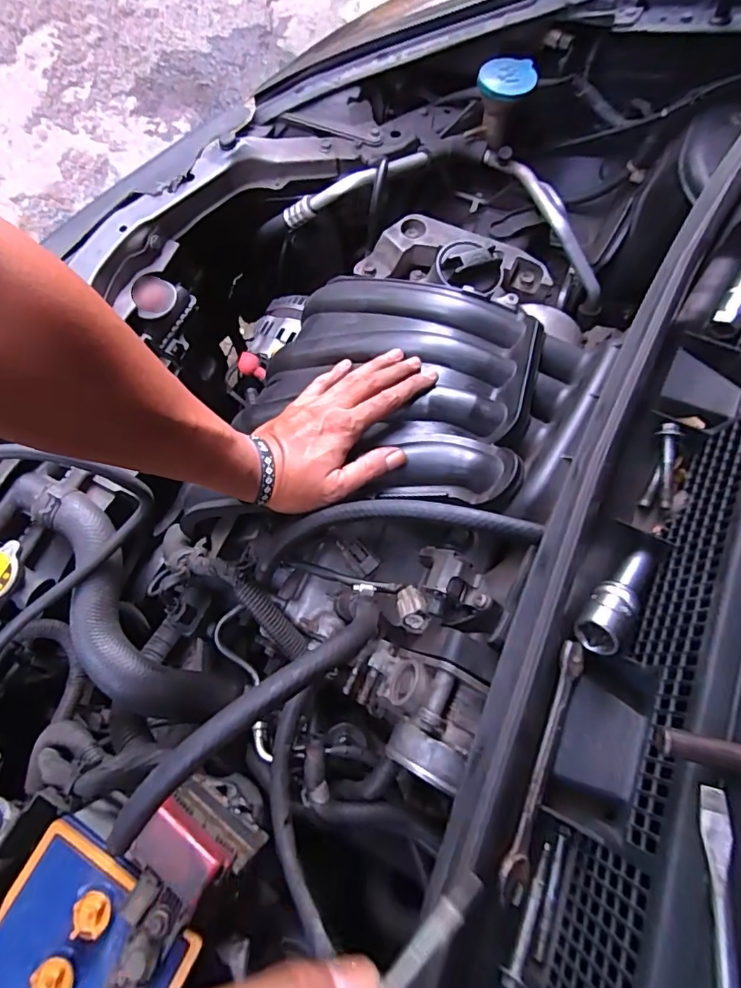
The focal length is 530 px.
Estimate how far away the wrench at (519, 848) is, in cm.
24.8
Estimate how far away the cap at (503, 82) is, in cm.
57.5
